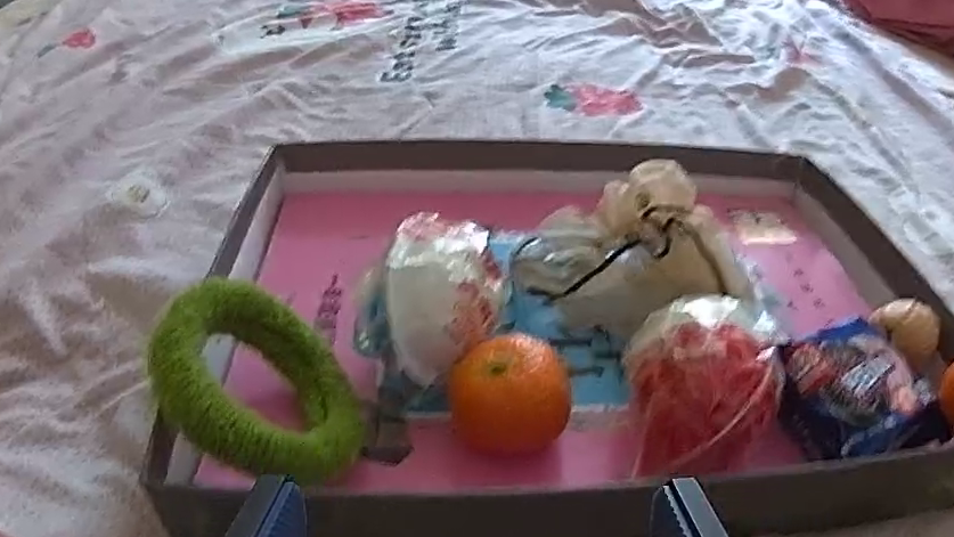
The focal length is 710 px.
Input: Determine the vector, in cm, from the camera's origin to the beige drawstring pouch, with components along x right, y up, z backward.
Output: 6.0, 1.9, -25.7
